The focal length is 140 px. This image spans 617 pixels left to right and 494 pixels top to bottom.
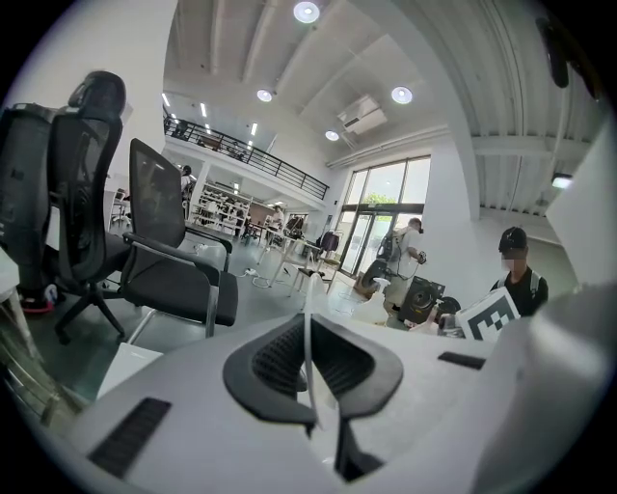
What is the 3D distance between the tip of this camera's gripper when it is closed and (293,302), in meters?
1.83

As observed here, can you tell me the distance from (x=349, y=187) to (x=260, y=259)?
484.2 centimetres

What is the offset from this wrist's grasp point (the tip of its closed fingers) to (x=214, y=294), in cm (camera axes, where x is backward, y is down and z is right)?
(-32.2, 12.1, -31.8)

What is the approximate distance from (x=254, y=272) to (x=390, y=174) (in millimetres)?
5195

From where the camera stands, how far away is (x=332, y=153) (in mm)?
6048

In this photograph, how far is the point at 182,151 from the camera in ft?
12.02

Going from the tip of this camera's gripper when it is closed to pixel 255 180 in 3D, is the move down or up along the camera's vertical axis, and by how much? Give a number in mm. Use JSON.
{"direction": "up", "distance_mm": 2462}

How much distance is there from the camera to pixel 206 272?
0.41 m

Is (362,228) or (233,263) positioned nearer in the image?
(233,263)

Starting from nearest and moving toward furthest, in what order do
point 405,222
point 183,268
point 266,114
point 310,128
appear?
point 183,268
point 405,222
point 266,114
point 310,128

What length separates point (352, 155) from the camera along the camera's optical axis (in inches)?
197.78

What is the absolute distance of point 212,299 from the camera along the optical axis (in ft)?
1.42

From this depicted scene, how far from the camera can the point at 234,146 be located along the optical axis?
182.93 inches

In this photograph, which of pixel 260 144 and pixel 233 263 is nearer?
pixel 233 263

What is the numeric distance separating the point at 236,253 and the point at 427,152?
5894 mm

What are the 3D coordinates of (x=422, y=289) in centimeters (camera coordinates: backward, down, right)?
(-214.6, 83.9, 210.7)

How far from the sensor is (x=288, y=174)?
18.550 feet

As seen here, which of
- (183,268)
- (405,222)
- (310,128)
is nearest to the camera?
(183,268)

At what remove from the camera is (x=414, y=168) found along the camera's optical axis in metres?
3.65

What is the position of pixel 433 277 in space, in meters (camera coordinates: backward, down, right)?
(-2.442, 0.714, 2.677)

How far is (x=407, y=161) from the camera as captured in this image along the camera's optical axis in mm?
3825

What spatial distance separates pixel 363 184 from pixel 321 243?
2876mm

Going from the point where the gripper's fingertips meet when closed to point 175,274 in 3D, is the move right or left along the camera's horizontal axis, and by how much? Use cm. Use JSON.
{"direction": "left", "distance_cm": 63.5}

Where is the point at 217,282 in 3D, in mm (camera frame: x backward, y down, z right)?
(-430, 128, -292)

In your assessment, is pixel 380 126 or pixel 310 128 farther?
pixel 310 128

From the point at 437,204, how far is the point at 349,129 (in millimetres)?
3679

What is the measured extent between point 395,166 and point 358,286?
13.836 feet
